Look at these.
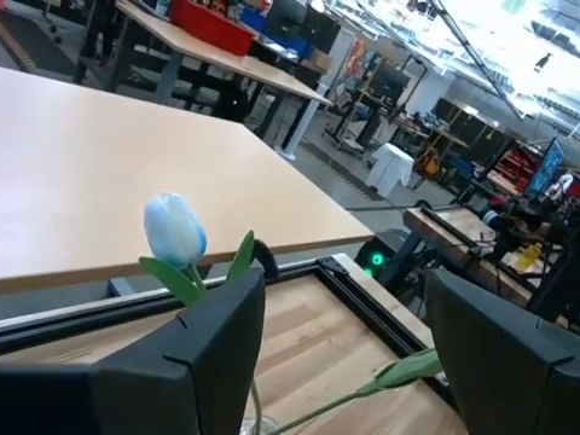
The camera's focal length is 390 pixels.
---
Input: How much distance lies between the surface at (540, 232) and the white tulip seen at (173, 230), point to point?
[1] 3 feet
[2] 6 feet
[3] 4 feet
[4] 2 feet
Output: [2] 6 feet
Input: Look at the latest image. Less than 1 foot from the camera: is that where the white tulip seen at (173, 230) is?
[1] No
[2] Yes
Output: [2] Yes
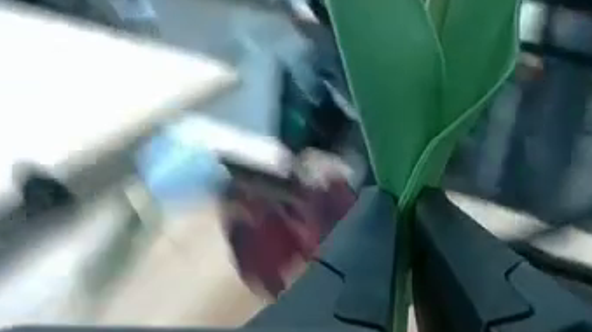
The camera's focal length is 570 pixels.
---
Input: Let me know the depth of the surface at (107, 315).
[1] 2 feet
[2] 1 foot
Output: [1] 2 feet
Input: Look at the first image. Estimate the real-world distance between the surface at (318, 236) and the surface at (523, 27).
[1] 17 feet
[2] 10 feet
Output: [1] 17 feet
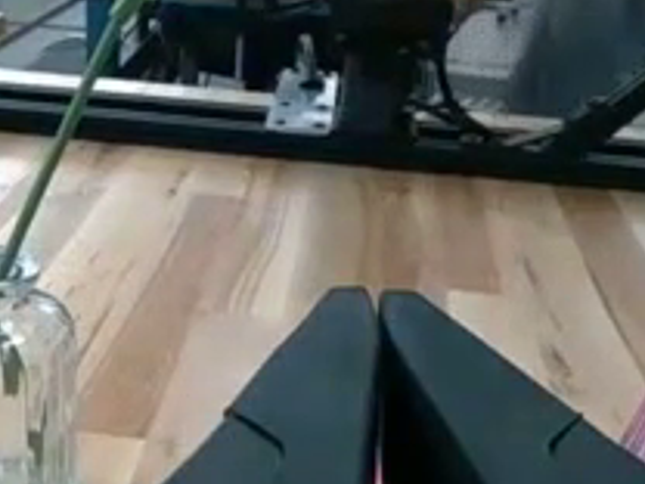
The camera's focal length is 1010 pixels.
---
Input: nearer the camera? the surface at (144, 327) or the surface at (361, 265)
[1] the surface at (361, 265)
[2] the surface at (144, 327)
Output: [2] the surface at (144, 327)
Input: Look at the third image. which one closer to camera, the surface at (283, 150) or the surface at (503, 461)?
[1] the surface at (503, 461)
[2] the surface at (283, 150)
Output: [1] the surface at (503, 461)
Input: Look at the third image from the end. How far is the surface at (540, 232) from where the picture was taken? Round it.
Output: 5 feet
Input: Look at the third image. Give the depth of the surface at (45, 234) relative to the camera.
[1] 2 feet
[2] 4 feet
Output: [1] 2 feet
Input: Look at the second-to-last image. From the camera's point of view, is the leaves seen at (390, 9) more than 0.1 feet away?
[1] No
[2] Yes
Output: [2] Yes
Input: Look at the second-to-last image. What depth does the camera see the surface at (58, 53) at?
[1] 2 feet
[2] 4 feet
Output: [2] 4 feet
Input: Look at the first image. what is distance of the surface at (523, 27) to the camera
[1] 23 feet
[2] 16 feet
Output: [2] 16 feet
